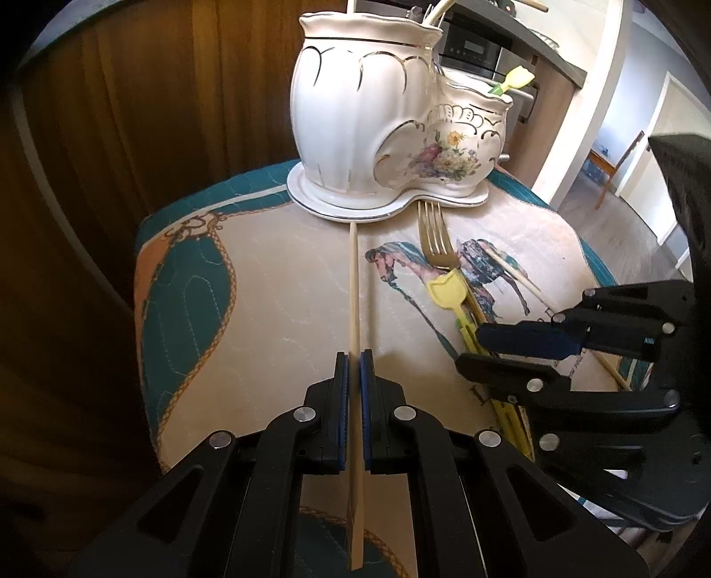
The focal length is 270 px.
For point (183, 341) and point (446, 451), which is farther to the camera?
point (183, 341)

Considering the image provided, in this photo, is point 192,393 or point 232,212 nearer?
point 192,393

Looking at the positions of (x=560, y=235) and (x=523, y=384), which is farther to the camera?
(x=560, y=235)

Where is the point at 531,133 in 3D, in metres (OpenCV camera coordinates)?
(0.610, -0.556, 0.684)

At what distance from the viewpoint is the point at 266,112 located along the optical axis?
12.30 inches

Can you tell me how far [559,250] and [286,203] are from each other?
0.269 metres

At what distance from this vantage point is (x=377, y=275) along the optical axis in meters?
0.180

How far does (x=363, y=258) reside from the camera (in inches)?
7.39

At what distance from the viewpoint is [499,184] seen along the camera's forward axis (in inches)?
10.96

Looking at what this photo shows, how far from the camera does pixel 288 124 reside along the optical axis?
1.135 ft

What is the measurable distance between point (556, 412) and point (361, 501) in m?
0.086

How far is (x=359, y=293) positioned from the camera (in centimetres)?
17.1

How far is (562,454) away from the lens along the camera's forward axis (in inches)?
2.38

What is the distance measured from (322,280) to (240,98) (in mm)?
303

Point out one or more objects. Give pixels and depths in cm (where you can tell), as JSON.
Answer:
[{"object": "white porcelain utensil holder", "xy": [356, 111], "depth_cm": 12.0}, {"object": "wooden chopstick", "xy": [353, 285], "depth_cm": 15.8}, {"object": "printed cloth", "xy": [276, 285], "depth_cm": 16.6}, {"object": "fork", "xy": [438, 242], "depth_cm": 20.3}, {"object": "wooden wall", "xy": [133, 111]}]

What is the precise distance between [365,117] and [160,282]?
16.5cm

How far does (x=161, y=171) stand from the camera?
28.4 centimetres

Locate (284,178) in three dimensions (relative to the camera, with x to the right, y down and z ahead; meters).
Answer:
(-0.065, -0.105, 0.229)
